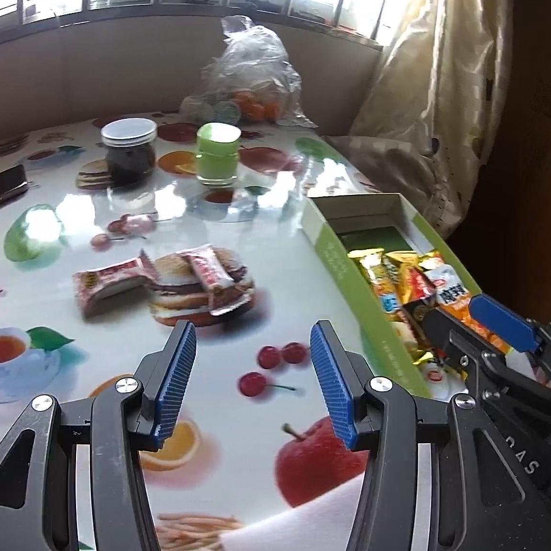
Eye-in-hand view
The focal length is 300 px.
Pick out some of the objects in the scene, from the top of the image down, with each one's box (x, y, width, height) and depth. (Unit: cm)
- clear plastic bag: [181, 15, 135, 113], 43.9 cm
- dark jar with lid: [101, 118, 56, 68], 32.8 cm
- green glass jar: [195, 123, 46, 63], 33.0 cm
- green cardboard box: [301, 193, 180, 204], 32.8 cm
- colorful snack packet: [179, 244, 72, 72], 23.1 cm
- colorful snack packet: [347, 248, 75, 109], 27.5 cm
- wrapped candy bar: [348, 248, 51, 72], 27.5 cm
- colorful snack packet: [72, 250, 86, 68], 21.3 cm
- colorful snack packet: [418, 250, 27, 22], 29.0 cm
- colorful snack packet: [383, 251, 36, 37], 28.2 cm
- colorful snack packet: [420, 361, 34, 40], 20.7 cm

